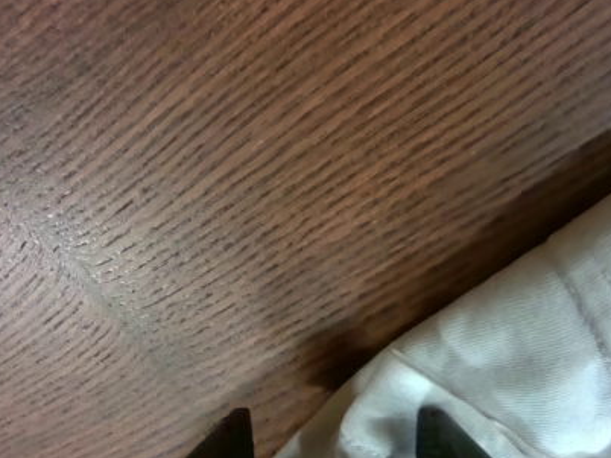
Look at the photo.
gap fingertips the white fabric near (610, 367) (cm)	4.9
